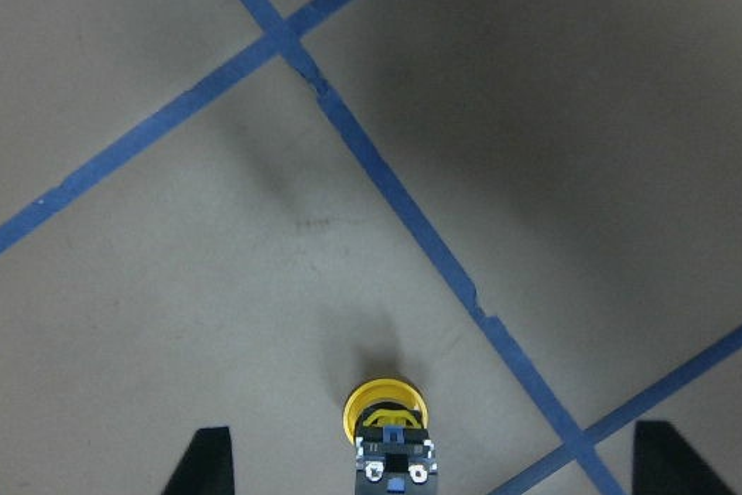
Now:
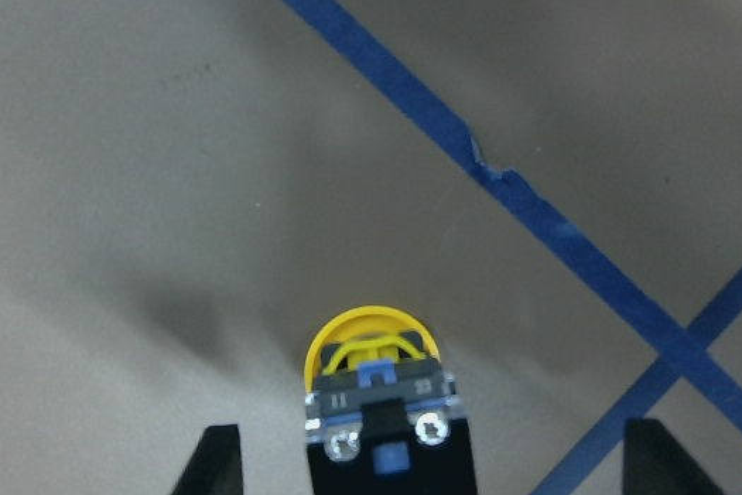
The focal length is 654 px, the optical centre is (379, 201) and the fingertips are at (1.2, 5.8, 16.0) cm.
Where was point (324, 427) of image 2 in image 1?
[364, 460]
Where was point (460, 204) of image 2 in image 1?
[459, 331]
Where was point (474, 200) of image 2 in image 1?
[469, 329]
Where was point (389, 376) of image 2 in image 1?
[400, 437]
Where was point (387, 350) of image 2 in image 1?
[400, 419]
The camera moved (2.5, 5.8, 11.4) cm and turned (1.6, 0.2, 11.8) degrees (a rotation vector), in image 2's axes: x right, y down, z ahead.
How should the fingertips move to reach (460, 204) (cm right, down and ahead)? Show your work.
In image 1: (459, 331)
Lens distortion: small
With the camera's turn undone = (459, 331) rotated by (-1.6, -0.2, -11.8) degrees = (484, 331)
Disparity in y = 331 - 204 = 127 px
Pixels from centre = 331 - 201 = 130 px
Depth = (focal length * move down - pixels from centre * move ahead) / disparity = (654 * 5.8 - 130 * 11.4) / 127 = (3793.2 - 1482) / 127 = 2311.2 / 127 = 18.2 cm
Right of the camera = (x - centre x) * depth / focal length = (460 - 379) * 18.2 / 654 = 2.3 cm
Down from the camera = (y - centre y) * depth / focal length = (204 - 201) * 18.2 / 654 = 0.1 cm
Offset = (right, down, depth) - fingertips = (2.3, 0.1, 18.2) - (1.2, 5.8, 16.0) = (1.1, -5.7, 2.2) cm
Between the fingers? no
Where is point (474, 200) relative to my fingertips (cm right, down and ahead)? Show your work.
In image 1: (469, 329)
Lens distortion: small
With the camera's turn undone = (469, 329) rotated by (-1.6, -0.2, -11.8) degrees = (493, 327)
Disparity in y = 327 - 200 = 127 px
Pixels from centre = 327 - 201 = 126 px
Depth = (focal length * move down - pixels from centre * move ahead) / disparity = (654 * 5.8 - 126 * 11.4) / 127 = (3793.2 - 1436.4) / 127 = 2356.8 / 127 = 18.6 cm
Right of the camera = (x - centre x) * depth / focal length = (474 - 379) * 18.6 / 654 = 2.7 cm
Down from the camera = (y - centre y) * depth / focal length = (200 - 201) * 18.6 / 654 = 0.0 cm
Offset = (right, down, depth) - fingertips = (2.7, 0.0, 18.6) - (1.2, 5.8, 16.0) = (1.5, -5.8, 2.6) cm
Between the fingers? no
